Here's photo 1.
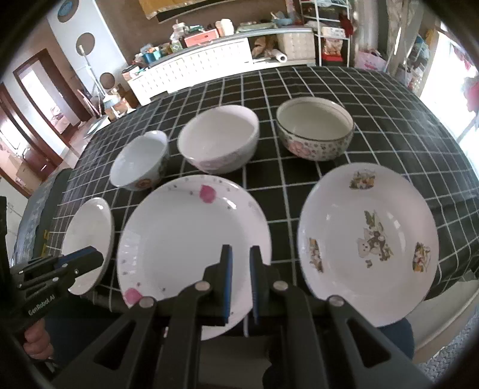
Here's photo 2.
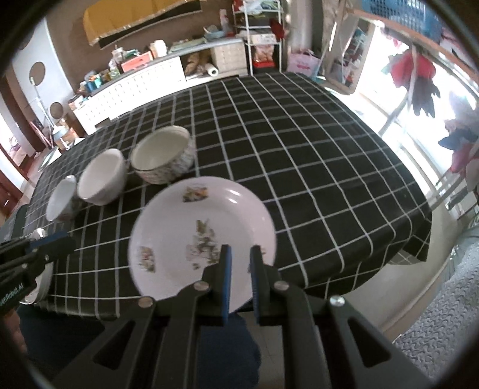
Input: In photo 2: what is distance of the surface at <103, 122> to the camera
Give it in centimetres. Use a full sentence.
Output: The surface at <103, 122> sits 136.7 centimeters from the camera.
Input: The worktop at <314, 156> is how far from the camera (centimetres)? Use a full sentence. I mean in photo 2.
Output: The estimated depth of the worktop at <314, 156> from the camera is 29.3 centimeters.
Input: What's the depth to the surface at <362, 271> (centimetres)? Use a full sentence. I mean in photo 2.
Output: From the lens, the surface at <362, 271> is about 22.1 centimeters away.
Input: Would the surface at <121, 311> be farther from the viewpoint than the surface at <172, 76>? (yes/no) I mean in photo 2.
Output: no
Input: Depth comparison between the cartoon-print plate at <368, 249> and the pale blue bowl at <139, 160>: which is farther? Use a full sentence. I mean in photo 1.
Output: Of the cartoon-print plate at <368, 249> and the pale blue bowl at <139, 160>, the one sitting further away is the pale blue bowl.
